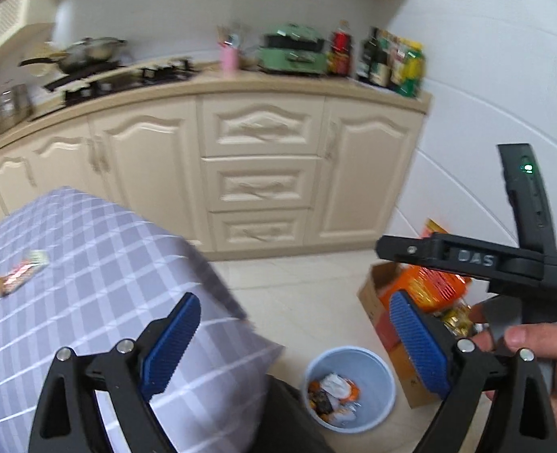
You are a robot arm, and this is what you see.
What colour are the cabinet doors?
Cream
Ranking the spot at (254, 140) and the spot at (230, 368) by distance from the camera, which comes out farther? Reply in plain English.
Of the spot at (254, 140) and the spot at (230, 368), the one sitting further away is the spot at (254, 140).
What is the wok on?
The wok is on the stove.
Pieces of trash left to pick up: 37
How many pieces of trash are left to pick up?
There are 37 pieces of trash left to pick up.
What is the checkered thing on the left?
A tablecloth
